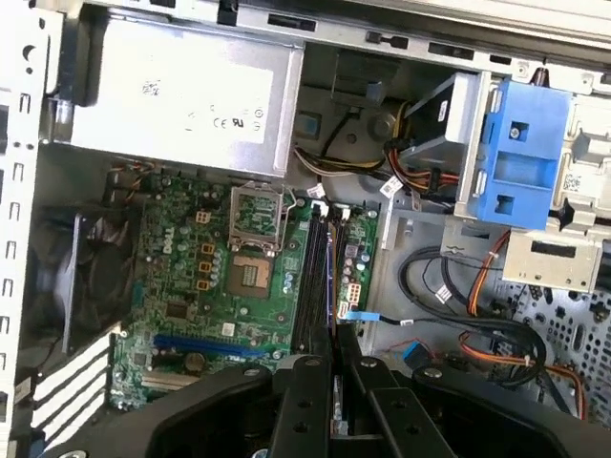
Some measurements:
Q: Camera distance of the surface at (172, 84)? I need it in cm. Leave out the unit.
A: 22.0
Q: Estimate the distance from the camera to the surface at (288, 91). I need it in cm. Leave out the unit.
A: 22.2
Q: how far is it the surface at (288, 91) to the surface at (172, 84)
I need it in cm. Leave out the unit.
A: 6.8
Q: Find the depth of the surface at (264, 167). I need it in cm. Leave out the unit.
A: 22.6
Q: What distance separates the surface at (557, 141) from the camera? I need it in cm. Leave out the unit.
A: 21.8
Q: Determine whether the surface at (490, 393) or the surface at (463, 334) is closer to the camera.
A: surface at (490, 393)
